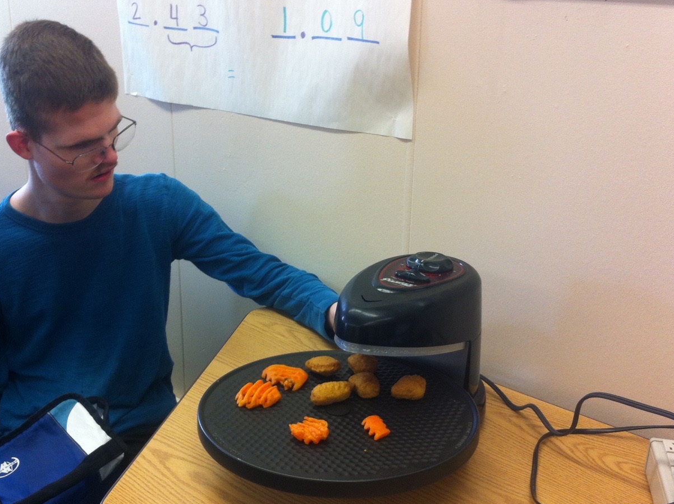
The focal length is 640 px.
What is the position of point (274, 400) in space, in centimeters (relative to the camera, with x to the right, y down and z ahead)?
(-7, 17, 74)

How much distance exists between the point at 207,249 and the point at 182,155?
0.23 m

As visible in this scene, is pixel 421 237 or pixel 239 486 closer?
pixel 239 486

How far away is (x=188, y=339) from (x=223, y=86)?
0.56 metres

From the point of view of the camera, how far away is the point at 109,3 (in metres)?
1.21

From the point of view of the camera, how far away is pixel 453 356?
791 millimetres

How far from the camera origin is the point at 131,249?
3.45ft

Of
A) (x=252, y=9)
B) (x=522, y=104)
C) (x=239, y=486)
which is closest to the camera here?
(x=239, y=486)

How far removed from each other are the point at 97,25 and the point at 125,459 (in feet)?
2.70

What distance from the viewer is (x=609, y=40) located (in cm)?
74

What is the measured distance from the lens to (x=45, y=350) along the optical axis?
3.42 ft

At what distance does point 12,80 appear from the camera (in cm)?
88

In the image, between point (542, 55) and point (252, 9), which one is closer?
point (542, 55)

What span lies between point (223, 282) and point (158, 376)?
223 mm

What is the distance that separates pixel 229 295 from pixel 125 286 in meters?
0.25

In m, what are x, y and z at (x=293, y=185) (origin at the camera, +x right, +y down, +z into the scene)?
(-0.07, -0.11, 1.07)

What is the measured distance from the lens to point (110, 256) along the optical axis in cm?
103

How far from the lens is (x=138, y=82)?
47.2 inches

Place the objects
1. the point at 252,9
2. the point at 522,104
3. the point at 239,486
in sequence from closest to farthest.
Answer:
the point at 239,486 → the point at 522,104 → the point at 252,9

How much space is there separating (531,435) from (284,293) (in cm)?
42

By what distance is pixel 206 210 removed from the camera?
1.08 m

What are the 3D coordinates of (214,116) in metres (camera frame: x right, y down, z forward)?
(-0.22, -0.24, 1.13)

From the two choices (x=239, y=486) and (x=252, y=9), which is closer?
(x=239, y=486)
